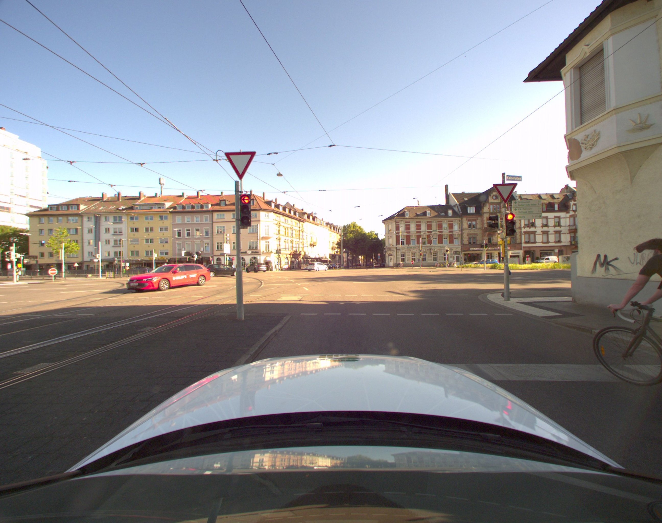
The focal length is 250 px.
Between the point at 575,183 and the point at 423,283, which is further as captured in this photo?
the point at 423,283

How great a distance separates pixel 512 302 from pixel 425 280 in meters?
9.52

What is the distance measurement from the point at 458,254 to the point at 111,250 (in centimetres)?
8135

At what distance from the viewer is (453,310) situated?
742 cm

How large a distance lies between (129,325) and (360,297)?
7.36 m

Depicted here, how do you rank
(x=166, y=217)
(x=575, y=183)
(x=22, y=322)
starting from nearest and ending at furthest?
1. (x=22, y=322)
2. (x=575, y=183)
3. (x=166, y=217)

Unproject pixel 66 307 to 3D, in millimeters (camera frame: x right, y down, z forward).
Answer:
(-9540, 1675, 8779)

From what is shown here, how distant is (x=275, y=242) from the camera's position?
6084cm

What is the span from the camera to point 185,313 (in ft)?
23.4

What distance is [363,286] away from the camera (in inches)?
567

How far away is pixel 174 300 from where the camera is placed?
9.94 meters

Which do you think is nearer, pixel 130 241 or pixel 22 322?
pixel 22 322

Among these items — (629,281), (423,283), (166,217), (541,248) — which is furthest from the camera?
(166,217)

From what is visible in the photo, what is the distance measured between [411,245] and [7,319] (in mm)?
57295

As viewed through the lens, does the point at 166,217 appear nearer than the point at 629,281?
No

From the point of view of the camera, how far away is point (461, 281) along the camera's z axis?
53.4 ft

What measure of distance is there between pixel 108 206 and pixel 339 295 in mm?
76200

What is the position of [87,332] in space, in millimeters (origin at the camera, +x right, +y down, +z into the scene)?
(-5383, 1544, 5377)

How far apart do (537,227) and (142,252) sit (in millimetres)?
92293

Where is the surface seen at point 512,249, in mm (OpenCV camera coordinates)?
(39204, -2332, 55018)

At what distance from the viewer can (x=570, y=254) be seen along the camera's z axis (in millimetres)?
7725

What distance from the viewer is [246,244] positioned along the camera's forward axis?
191 feet

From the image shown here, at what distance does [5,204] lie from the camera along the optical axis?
240 feet
